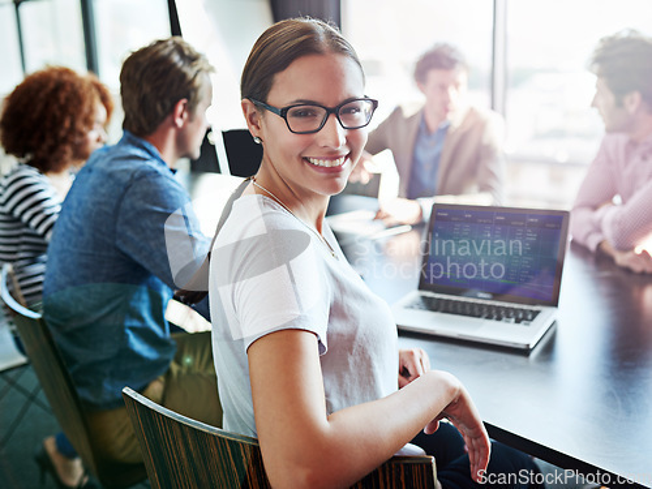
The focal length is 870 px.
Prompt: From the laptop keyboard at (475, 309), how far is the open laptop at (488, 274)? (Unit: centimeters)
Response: 9.6 centimeters

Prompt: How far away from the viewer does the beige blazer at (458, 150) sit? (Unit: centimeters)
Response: 307.0 centimeters

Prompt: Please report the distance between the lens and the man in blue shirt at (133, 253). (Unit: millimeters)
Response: 1887 millimeters

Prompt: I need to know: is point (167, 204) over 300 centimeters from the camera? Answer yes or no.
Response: no

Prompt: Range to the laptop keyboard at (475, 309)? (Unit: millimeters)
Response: 1737 millimeters

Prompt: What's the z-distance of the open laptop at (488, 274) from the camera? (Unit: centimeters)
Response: 179.3 centimeters

